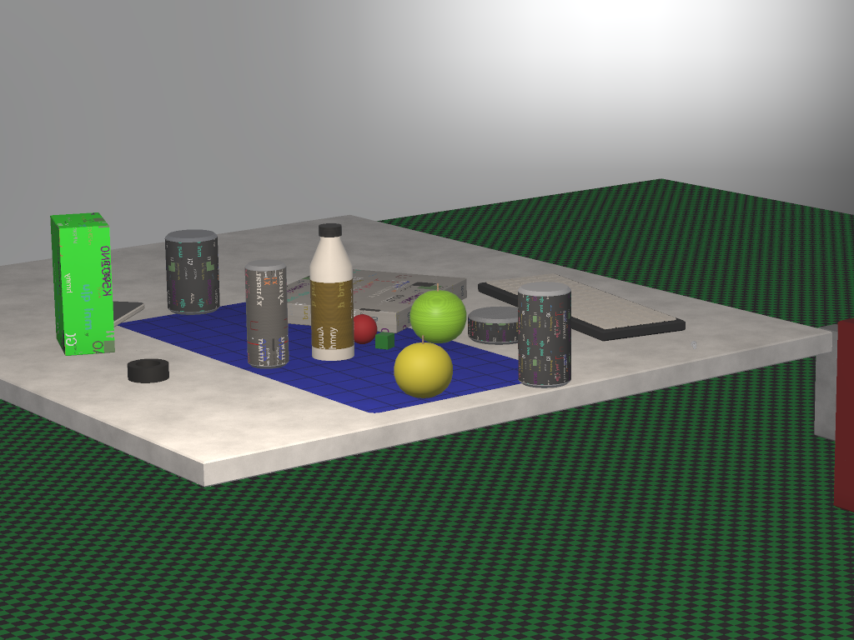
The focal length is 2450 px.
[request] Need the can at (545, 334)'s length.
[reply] 0.4 ft.
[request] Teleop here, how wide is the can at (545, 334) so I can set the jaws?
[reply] 0.2 ft.
